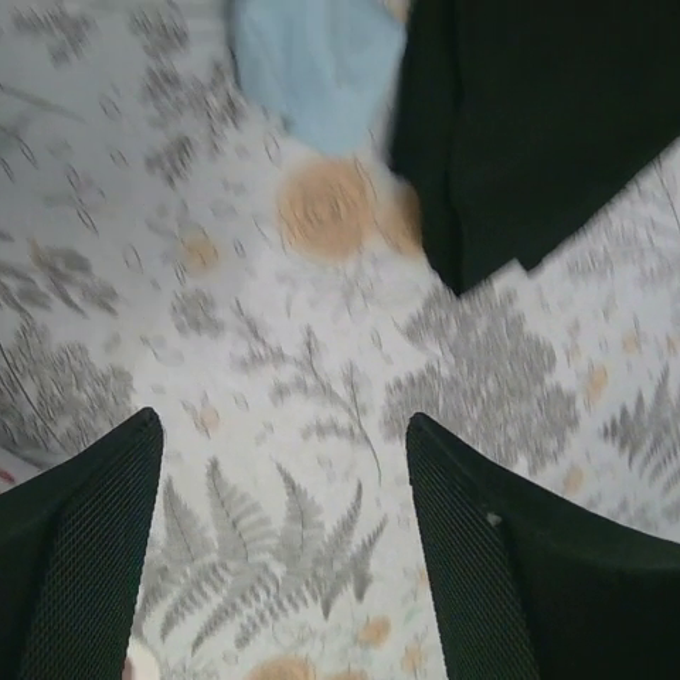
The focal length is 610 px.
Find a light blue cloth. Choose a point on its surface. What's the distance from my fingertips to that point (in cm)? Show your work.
Where the fingertips would meet: pixel (285, 423), depth: about 14.9 cm
Light blue cloth: pixel (319, 48), depth: about 21.0 cm
Ahead = object depth - fingertip depth = 21.0 - 14.9 = 6.1 cm
Right of the fingertips: about 1.1 cm
Down from the fingertips: about -12.2 cm
Total distance = sqrt(ahead^2 + right^2 + down^2) = sqrt(6.1^2 + 1.1^2 + (-12.2)^2) = 13.7 cm
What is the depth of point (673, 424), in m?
0.346
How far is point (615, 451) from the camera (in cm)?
33.6
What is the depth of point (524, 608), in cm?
7.5
